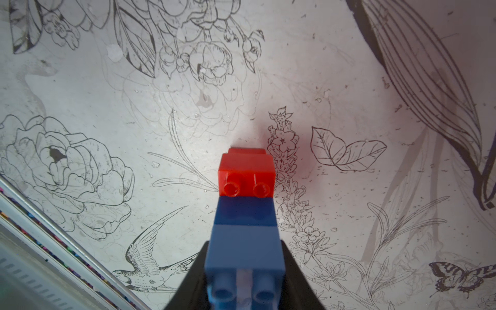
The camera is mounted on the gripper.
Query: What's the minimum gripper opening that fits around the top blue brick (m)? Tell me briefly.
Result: That'd be about 0.015m.
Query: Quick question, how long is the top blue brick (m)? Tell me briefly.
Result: 0.031m or so.
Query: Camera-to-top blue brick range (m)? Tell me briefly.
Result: I'd say 0.093m.
